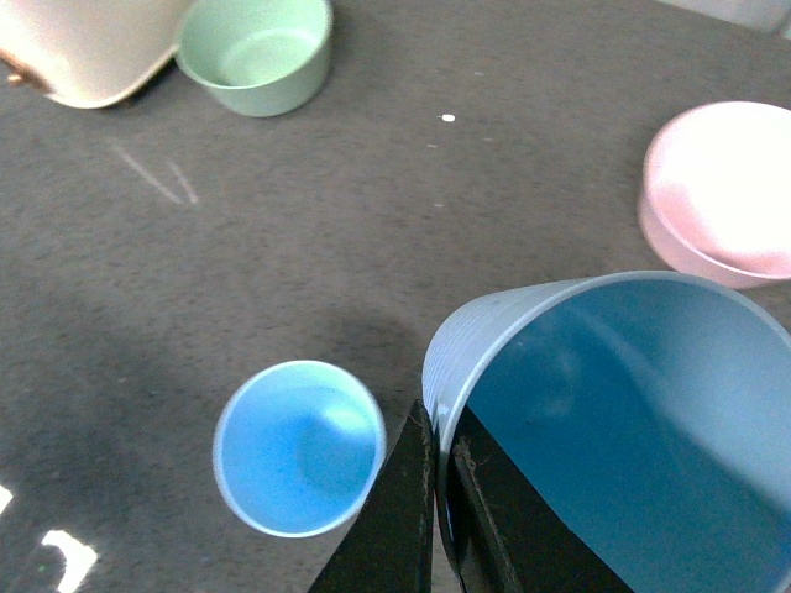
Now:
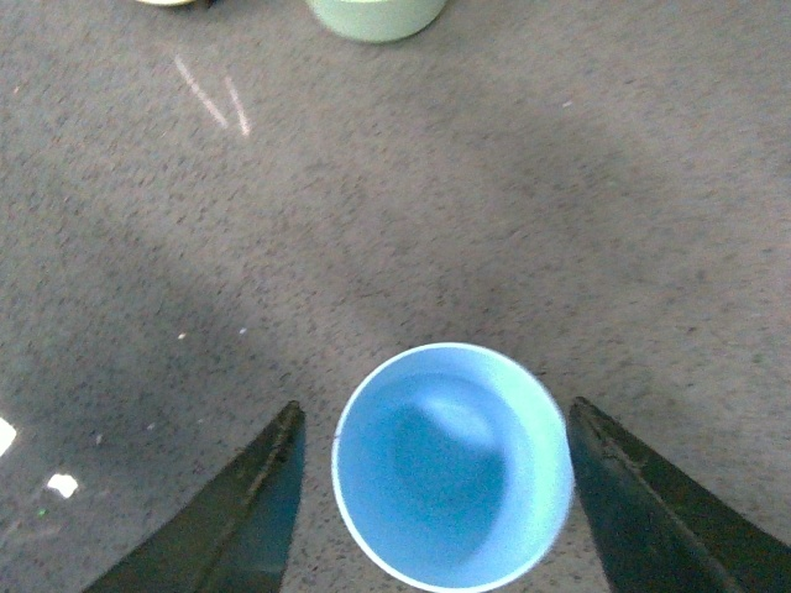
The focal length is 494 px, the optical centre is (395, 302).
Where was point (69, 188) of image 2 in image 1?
[25, 269]
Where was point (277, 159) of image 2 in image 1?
[194, 224]
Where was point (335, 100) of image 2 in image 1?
[240, 168]
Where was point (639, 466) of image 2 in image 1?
on the gripper
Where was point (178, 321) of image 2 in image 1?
[118, 368]
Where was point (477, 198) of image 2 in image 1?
[360, 235]
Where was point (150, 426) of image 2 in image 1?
[98, 459]
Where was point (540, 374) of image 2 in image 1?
[418, 376]
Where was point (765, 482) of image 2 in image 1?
hidden
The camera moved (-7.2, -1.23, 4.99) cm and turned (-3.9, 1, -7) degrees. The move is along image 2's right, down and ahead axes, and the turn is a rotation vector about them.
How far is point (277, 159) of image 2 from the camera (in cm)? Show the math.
In image 1: (194, 224)
Lens distortion: small
With the camera's turn undone = (194, 224) rotated by (3.9, -1, 7) degrees = (194, 163)
Shift in x = 194 - 277 = -83 px
Pixels from centre = 194 - 395 = -201 px
Depth = (focal length · move right - pixels from centre · move ahead) / shift = (494 · (-7.2) - (-201) · 4.99) / (-83) = (-3556.8 - (-1002.99)) / (-83) = -2553.81 / (-83) = 30.8 cm
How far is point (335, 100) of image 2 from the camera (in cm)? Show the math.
In image 1: (240, 168)
Lens distortion: small
With the camera's turn undone = (240, 168) rotated by (3.9, -1, 7) degrees = (247, 111)
Shift in x = 247 - 335 = -88 px
Pixels from centre = 247 - 395 = -148 px
Depth = (focal length · move right - pixels from centre · move ahead) / shift = (494 · (-7.2) - (-148) · 4.99) / (-88) = (-3556.8 - (-738.52)) / (-88) = -2818.28 / (-88) = 32.0 cm
